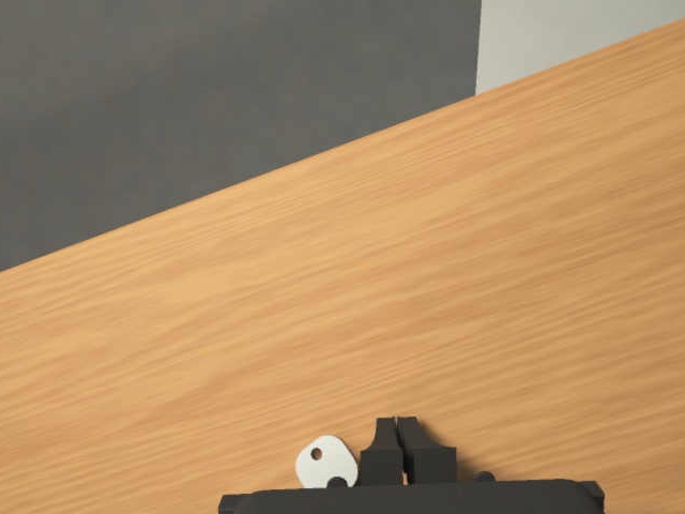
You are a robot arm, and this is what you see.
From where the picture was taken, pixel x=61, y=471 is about 19.6 cm away.
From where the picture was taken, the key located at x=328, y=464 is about 17.3 cm away.
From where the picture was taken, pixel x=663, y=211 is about 16.9 cm away.
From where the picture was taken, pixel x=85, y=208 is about 78.7 cm away.
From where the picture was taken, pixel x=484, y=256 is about 17.9 cm away.
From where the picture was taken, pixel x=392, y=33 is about 60.1 cm away.
